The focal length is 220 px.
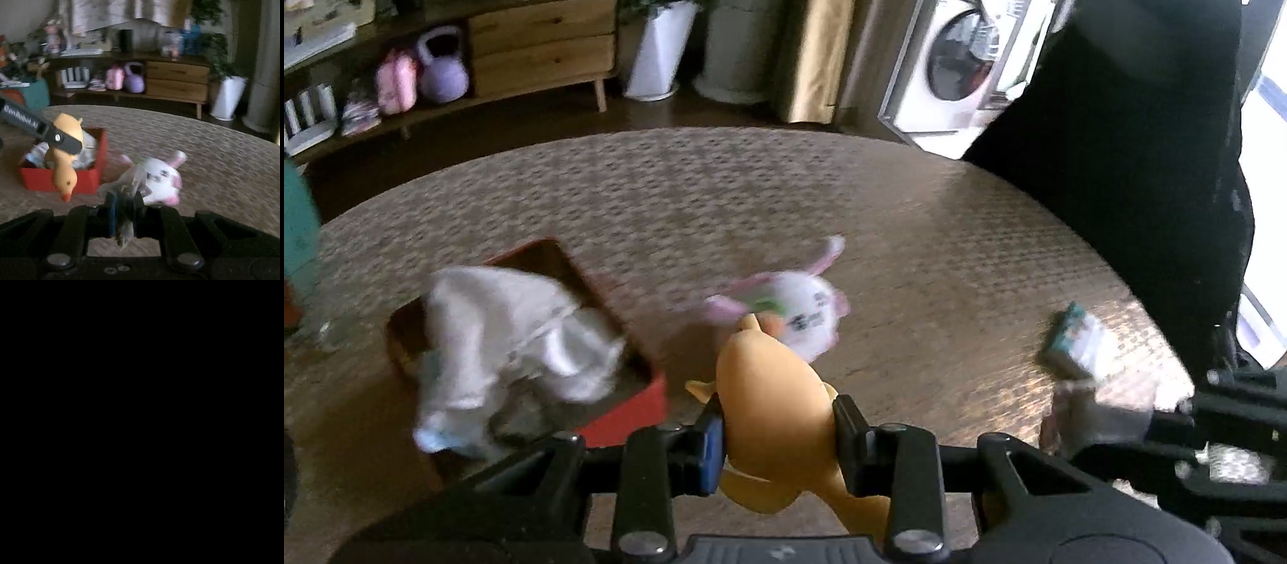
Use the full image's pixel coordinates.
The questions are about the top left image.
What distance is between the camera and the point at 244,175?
0.516 m

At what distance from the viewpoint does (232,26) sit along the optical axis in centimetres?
150.5

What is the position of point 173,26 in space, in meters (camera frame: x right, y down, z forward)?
(0.300, -0.960, 1.691)

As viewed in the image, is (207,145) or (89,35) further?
(89,35)

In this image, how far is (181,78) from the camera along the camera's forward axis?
1694 mm

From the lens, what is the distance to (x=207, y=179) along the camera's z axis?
504 mm

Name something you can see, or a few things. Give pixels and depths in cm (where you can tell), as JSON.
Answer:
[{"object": "clear bag", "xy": [129, 182]}, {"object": "red box", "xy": [82, 176], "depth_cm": 42.8}]

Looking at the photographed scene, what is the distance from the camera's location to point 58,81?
1.986 m

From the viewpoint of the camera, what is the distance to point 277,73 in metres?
1.395

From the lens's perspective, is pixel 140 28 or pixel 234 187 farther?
pixel 140 28

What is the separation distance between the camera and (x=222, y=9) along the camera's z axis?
1460 millimetres

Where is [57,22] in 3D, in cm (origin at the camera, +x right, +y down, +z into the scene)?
(-78.2, -115.2, 182.6)

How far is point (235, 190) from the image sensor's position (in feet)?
1.544

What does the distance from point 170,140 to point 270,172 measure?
1.009 ft

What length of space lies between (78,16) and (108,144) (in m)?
1.675

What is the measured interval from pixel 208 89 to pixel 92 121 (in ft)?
4.242

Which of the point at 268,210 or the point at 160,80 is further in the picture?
the point at 160,80

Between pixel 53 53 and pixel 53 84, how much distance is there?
0.332 meters
